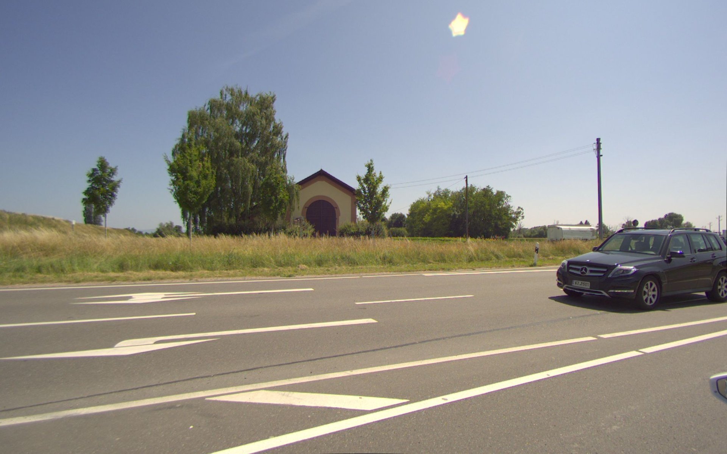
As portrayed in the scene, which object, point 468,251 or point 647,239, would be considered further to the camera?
point 468,251

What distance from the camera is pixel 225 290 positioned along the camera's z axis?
856 centimetres

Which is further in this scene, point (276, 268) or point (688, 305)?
point (276, 268)

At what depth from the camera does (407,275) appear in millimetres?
11624

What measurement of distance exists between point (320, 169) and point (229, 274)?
33.3 m

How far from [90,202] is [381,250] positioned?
63.7 ft

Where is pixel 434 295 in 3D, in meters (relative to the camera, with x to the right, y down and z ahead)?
(1.53, 1.42, 8.33)

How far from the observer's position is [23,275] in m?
10.1

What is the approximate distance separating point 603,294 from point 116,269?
14471 millimetres

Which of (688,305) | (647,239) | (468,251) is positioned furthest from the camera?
(468,251)

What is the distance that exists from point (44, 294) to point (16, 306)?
113 centimetres

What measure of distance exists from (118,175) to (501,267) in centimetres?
2363

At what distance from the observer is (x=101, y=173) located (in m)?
23.2

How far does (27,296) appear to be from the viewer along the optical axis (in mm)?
7410

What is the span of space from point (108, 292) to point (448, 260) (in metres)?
13.4

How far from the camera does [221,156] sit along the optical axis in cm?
3469

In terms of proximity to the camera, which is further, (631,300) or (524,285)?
(524,285)

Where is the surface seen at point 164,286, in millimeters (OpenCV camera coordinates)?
(-4774, 1290, 8808)

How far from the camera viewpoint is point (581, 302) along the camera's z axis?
313 inches

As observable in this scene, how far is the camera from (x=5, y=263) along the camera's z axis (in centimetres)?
1188

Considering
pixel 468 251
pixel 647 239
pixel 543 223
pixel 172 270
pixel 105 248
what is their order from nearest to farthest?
1. pixel 647 239
2. pixel 172 270
3. pixel 105 248
4. pixel 468 251
5. pixel 543 223

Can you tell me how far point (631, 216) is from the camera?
35571 millimetres

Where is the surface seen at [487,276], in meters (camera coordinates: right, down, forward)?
(3.88, 1.43, 11.90)
